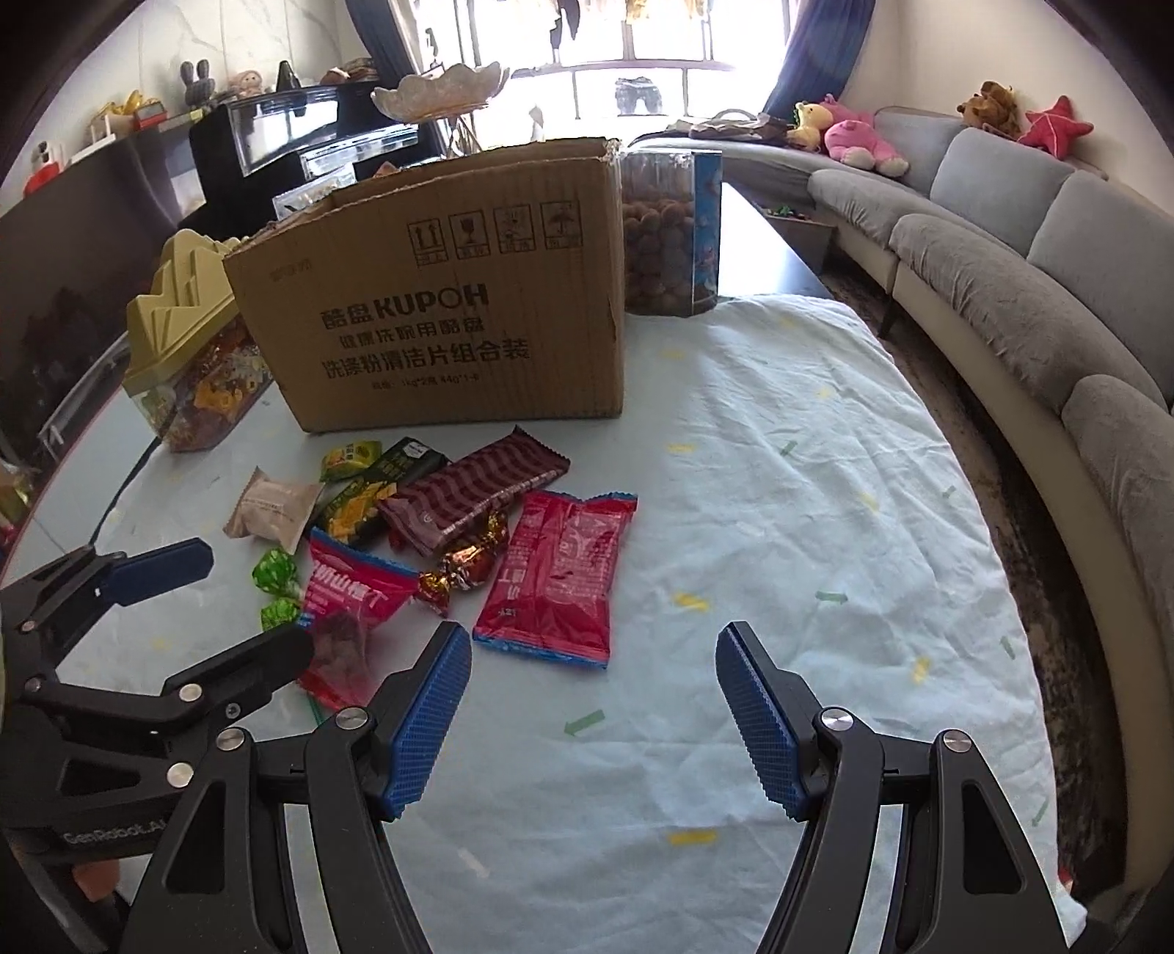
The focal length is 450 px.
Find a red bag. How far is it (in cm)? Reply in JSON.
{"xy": [548, 597], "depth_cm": 17.6}
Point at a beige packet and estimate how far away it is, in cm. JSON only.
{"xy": [275, 511], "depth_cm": 21.0}
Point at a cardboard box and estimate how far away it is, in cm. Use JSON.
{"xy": [454, 289], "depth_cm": 19.8}
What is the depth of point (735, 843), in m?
0.119
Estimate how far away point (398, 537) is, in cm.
21.1
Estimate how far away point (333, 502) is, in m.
0.227
